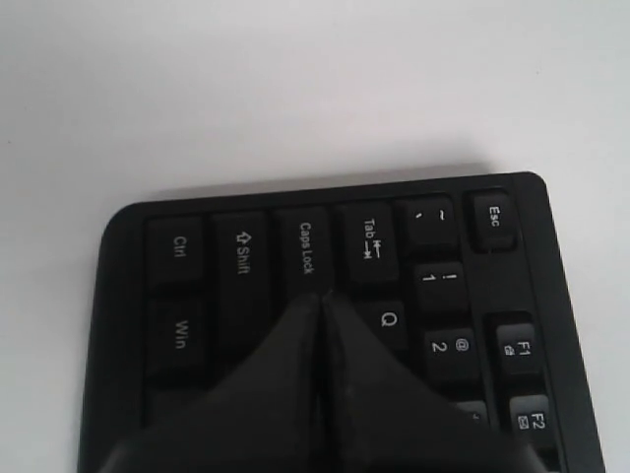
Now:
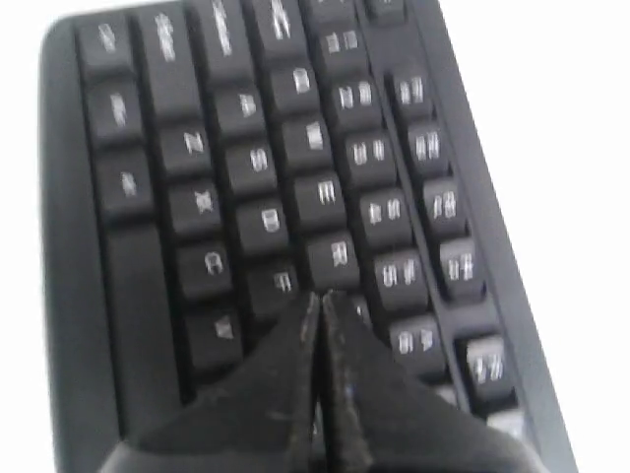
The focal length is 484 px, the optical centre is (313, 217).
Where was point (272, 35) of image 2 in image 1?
[360, 260]
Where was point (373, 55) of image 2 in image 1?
[474, 293]
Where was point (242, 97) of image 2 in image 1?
hidden
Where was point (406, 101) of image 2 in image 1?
[509, 359]
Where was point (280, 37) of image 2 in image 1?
[369, 263]
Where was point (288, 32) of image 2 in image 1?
[380, 257]
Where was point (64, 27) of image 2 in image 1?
[134, 220]
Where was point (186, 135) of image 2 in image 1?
hidden
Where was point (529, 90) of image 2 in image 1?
out of view
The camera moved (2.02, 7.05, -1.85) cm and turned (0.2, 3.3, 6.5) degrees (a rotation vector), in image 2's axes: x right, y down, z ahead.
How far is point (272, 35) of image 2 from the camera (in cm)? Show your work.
Match in image 1: (360, 260)
Lens distortion: small
Without the rotation = (360, 260) rotated by (-0.2, -3.3, -6.5) degrees = (337, 258)
Parallax in y = 258 - 35 = 223 px
Pixels from centre = 258 - 217 = 41 px
Depth = (focal length * move down - pixels from centre * move ahead) / parallax = (484 * 7.05 - 41 * (-1.85)) / 223 = (3412.2 - (-75.85)) / 223 = 3488.05 / 223 = 15.6 cm
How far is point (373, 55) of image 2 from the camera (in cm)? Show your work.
Match in image 1: (474, 293)
Lens distortion: small
Without the rotation = (474, 293) rotated by (-0.2, -3.3, -6.5) degrees = (451, 277)
Parallax in y = 277 - 55 = 222 px
Pixels from centre = 277 - 217 = 60 px
Depth = (focal length * move down - pixels from centre * move ahead) / parallax = (484 * 7.05 - 60 * (-1.85)) / 222 = (3412.2 - (-111)) / 222 = 3523.2 / 222 = 15.9 cm
